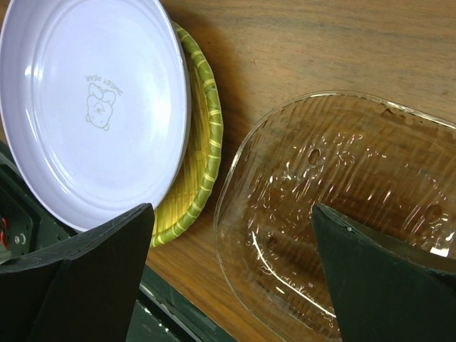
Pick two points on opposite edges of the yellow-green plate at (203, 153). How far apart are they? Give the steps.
True span ≈ 12.0 cm
Edge pixels: (182, 233), (201, 50)
Span in the image = √((201 - 182)² + (233 - 50)²) = 184 px
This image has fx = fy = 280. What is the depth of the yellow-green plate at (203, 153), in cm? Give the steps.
Depth = focal length · true span / span in the image = 280 · 12.0 / 184 = 18.3 cm
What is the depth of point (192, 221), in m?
0.188
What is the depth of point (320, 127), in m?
0.160
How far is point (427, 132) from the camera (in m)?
0.136
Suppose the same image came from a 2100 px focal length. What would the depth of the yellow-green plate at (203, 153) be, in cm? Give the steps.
Depth = focal length · true span / span in the image = 2100 · 12.0 / 184 = 137.0 cm
